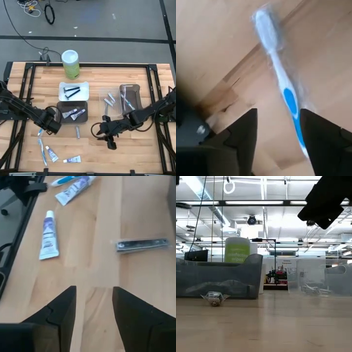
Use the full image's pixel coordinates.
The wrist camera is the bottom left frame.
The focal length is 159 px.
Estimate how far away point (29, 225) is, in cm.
33.2
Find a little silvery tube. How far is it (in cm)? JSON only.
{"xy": [142, 245], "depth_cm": 24.4}
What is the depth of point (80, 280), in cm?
24.7
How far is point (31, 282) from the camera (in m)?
0.265
